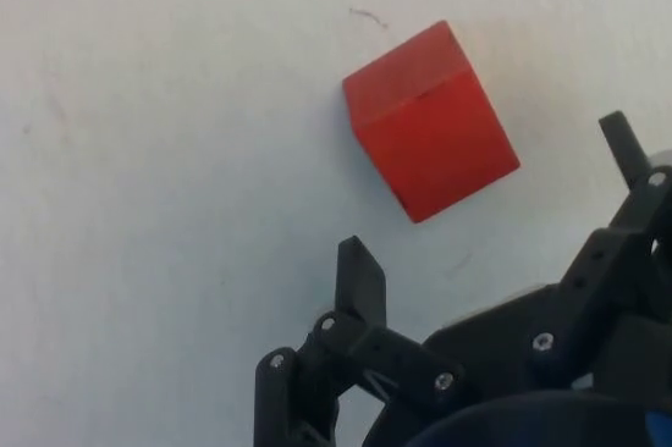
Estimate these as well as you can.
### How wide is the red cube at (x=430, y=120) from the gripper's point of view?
That'd be about 5 centimetres.

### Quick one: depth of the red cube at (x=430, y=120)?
Maybe 27 centimetres.

